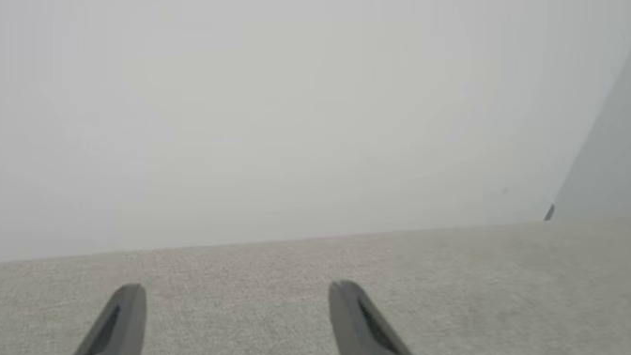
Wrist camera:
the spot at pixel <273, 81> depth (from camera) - 0.436 metres.
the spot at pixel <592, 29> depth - 0.618 metres.
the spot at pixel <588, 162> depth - 0.744 metres.
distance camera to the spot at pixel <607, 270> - 0.349 metres.
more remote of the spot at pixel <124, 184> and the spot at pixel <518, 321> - The spot at pixel <124, 184>.
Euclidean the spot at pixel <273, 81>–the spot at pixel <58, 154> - 0.207 metres.
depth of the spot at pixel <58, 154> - 0.365 metres.
